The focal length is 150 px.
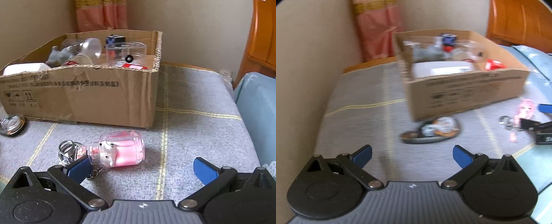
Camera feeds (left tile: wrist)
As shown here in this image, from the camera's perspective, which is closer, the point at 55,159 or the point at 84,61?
the point at 55,159

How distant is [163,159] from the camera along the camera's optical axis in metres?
0.151

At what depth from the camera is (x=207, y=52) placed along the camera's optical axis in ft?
2.777

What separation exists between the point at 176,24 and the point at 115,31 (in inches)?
24.96

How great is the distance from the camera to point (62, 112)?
0.579 ft

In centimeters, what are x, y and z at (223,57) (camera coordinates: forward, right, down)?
(83.4, 52.7, -34.7)

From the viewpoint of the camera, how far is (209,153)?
0.512ft

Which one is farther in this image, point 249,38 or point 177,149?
point 249,38

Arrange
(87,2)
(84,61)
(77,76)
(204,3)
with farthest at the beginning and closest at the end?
(204,3) → (87,2) → (84,61) → (77,76)

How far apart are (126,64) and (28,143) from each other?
0.568ft

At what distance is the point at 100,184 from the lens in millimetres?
129

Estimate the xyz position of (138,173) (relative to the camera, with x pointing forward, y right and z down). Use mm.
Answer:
(139, 0, 57)

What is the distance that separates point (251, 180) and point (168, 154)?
0.099 m

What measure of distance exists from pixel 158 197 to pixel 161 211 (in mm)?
78

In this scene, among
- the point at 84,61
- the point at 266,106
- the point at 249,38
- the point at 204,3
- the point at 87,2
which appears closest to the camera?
the point at 84,61

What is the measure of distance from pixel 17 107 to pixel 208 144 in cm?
26.4

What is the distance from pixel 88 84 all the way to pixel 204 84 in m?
0.216

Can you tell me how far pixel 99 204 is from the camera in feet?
0.182

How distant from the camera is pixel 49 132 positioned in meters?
0.177

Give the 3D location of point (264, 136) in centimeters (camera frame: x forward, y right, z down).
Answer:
(42.5, 45.4, 8.2)

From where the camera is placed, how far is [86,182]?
0.424 feet

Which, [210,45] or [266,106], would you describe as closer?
[266,106]

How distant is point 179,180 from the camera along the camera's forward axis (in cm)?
13.3
